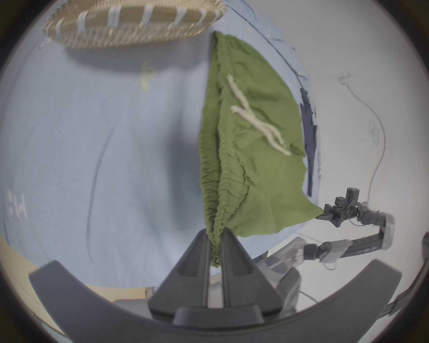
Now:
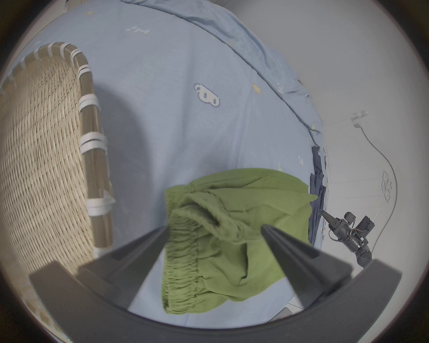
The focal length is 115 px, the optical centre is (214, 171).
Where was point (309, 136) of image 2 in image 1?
[296, 79]
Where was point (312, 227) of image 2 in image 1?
[308, 146]
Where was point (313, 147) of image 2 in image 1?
[301, 89]
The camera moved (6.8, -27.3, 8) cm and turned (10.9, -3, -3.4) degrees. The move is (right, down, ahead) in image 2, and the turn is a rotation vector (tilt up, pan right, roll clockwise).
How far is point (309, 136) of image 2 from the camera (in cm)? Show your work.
In image 1: (296, 79)
Lens distortion: too large to triangulate
Depth by eye ≈ 53.9 cm
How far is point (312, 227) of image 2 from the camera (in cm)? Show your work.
In image 1: (308, 146)
Lens distortion: too large to triangulate
Depth by eye ≈ 40.4 cm
